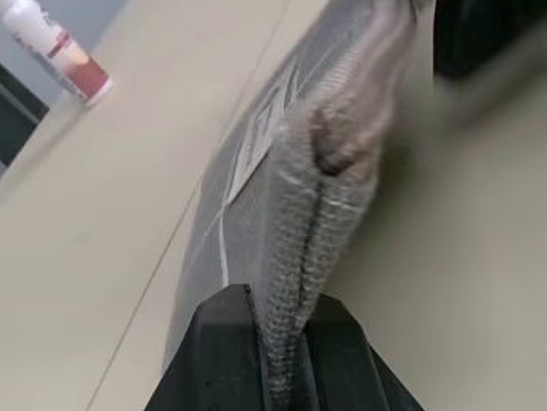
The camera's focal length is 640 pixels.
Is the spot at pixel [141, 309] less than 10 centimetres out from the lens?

No.

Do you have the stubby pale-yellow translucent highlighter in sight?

No.

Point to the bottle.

[47, 36]

